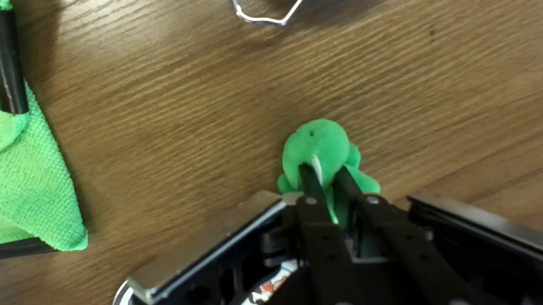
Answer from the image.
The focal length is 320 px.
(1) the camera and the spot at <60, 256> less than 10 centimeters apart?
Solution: no
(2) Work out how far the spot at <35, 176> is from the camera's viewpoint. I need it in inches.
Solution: around 7.1 inches
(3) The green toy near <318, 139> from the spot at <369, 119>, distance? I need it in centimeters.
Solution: around 4.1 centimeters
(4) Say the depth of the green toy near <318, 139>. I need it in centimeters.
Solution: around 16.6 centimeters
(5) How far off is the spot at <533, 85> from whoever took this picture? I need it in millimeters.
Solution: around 185 millimeters
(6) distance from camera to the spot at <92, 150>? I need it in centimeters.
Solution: around 18.6 centimeters
